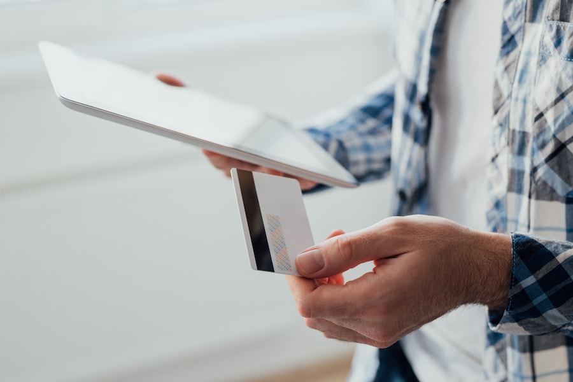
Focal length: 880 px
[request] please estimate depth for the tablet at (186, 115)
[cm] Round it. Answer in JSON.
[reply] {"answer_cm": 65}
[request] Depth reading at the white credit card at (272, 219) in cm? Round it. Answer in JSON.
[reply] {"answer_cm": 56}
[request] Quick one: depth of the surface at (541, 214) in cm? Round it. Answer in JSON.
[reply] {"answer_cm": 60}
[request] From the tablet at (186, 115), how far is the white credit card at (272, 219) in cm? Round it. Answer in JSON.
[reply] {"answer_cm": 13}
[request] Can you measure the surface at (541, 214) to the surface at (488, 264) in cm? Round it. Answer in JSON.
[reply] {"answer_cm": 7}
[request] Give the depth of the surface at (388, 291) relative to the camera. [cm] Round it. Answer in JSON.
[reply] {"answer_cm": 52}
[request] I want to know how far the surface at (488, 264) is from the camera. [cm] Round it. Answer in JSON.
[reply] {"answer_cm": 55}
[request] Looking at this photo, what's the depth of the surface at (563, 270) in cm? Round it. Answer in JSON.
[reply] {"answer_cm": 55}
